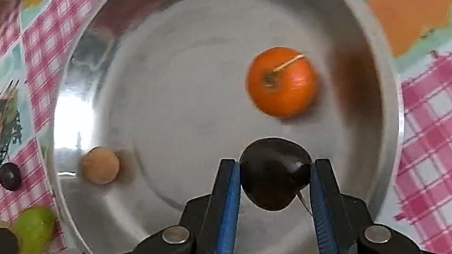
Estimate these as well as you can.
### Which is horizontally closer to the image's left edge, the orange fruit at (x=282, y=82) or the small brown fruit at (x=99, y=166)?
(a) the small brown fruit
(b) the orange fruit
a

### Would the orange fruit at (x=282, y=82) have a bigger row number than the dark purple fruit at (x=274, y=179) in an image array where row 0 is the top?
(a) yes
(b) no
b

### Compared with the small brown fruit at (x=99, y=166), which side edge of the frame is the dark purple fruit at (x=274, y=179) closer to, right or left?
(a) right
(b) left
a

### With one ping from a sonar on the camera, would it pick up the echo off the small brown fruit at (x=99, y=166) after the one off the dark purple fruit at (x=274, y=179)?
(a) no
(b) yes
b

